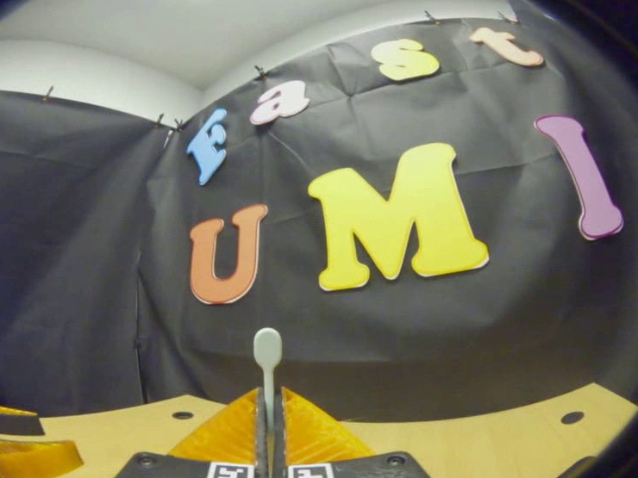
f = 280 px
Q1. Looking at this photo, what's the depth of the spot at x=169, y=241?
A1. 93.5 centimetres.

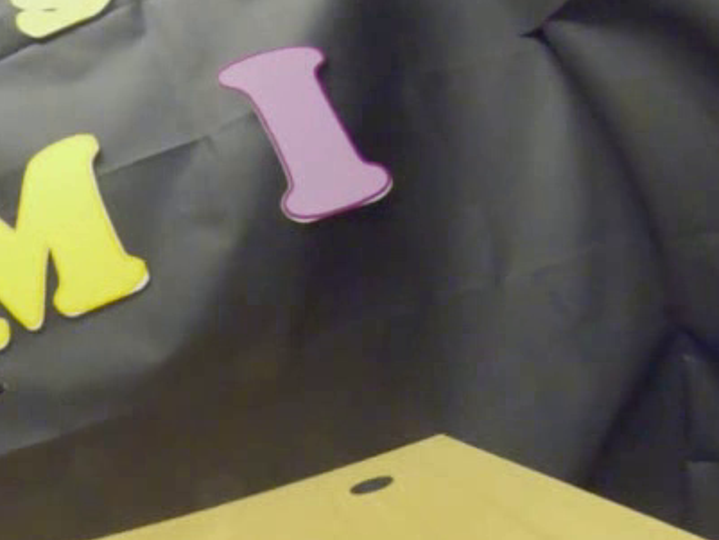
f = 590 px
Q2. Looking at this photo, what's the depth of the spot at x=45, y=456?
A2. 65.1 centimetres.

